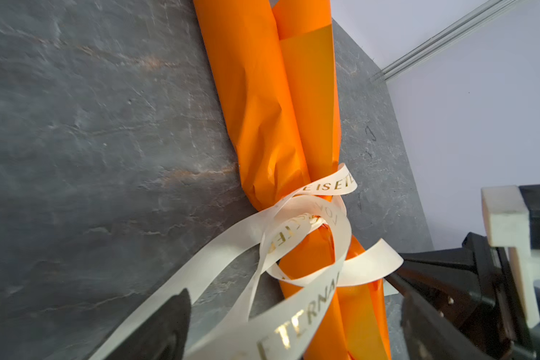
Please say if the cream ribbon seen at x=309, y=220 is on the left or right of the tool.
right
How far ahead along the tool axis is the cream ribbon seen at x=309, y=220 from the TCP?
about 98 mm
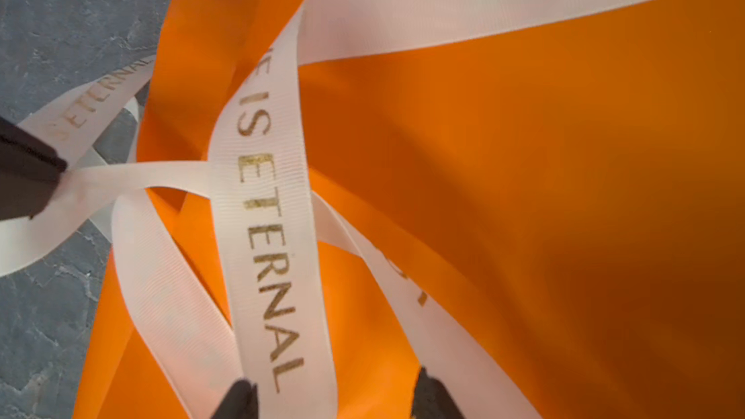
Please say if the cream ribbon seen at x=262, y=234 is on the left or right of the tool.
left
How far ahead along the tool axis is the cream ribbon seen at x=262, y=234 from the TCP?
about 35 mm
